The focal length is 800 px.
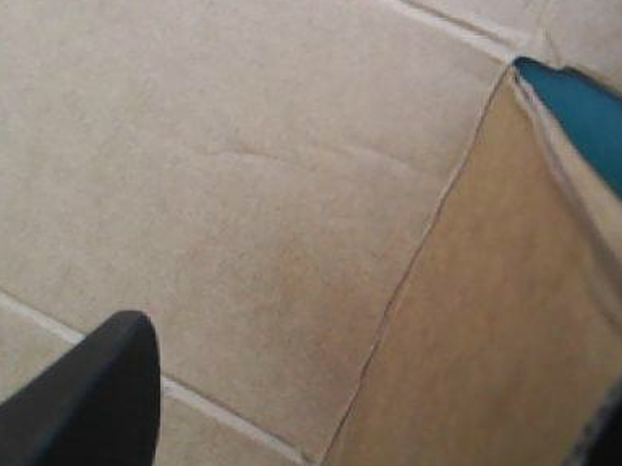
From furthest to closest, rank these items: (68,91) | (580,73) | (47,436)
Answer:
(68,91) > (580,73) > (47,436)

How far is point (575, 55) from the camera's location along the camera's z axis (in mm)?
150

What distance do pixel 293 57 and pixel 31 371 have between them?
10.1 centimetres

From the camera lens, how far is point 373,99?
162 mm

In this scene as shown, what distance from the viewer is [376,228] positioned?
0.554 feet

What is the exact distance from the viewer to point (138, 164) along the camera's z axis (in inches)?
7.09

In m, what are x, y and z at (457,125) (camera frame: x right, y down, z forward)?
(0.030, -0.022, 0.159)

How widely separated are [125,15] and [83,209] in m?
0.046

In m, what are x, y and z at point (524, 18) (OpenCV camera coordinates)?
(0.041, -0.041, 0.150)

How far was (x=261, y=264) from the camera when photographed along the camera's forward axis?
0.178 meters

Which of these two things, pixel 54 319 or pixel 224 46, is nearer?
pixel 224 46

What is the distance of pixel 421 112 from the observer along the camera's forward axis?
160 millimetres

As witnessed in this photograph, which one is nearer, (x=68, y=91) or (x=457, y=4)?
(x=457, y=4)

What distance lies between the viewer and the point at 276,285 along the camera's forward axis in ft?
0.586

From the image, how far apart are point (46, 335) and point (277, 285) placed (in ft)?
0.198

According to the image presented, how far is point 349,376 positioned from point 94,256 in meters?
0.065

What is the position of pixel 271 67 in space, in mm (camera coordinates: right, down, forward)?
(-8, -35, 166)

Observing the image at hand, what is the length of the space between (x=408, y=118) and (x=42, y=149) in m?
0.085

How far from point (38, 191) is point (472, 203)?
0.100m

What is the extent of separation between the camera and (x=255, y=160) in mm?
173

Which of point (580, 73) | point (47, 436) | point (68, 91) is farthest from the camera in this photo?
point (68, 91)

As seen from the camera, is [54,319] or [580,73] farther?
[54,319]

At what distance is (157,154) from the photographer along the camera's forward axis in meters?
0.178
